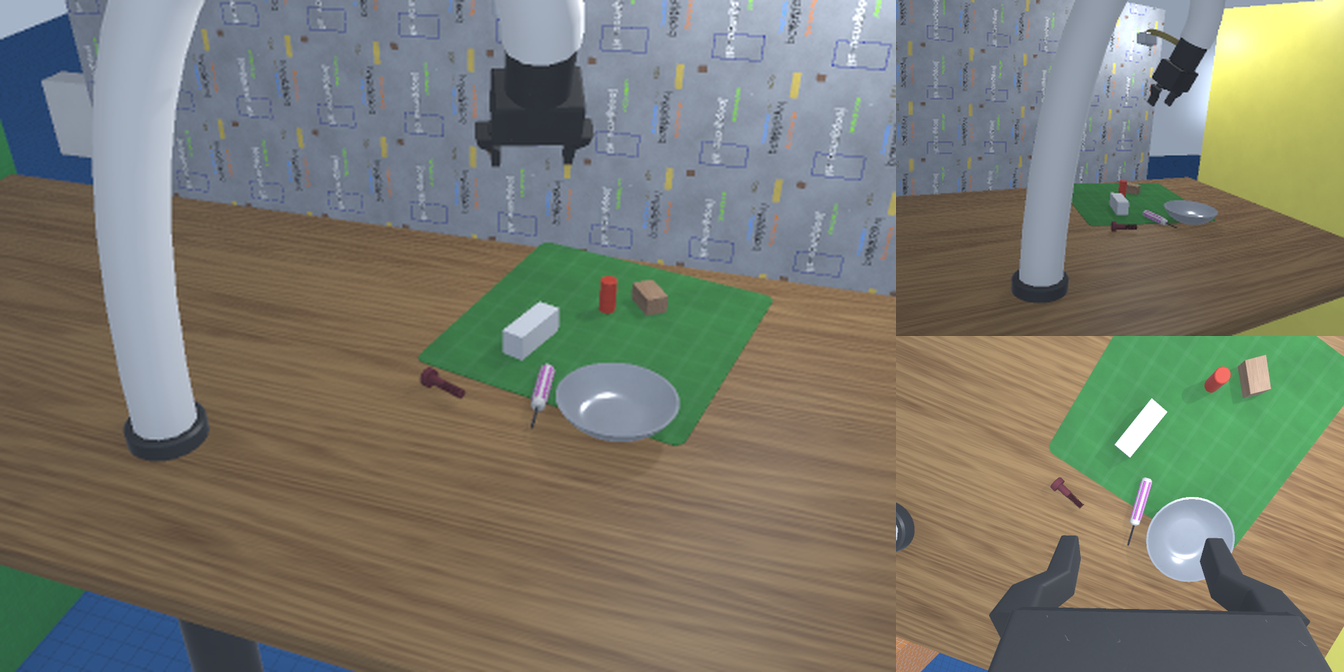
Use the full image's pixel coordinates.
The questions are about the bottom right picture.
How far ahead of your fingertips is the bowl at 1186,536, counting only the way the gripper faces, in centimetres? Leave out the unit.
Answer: 21.6
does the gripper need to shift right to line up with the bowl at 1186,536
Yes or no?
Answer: yes
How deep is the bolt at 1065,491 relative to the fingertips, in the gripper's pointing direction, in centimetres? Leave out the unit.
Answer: 24.0
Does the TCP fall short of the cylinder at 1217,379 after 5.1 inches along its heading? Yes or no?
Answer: yes
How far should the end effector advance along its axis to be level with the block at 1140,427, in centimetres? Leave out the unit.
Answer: 26.5
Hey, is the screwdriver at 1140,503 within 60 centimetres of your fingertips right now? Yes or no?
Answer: yes
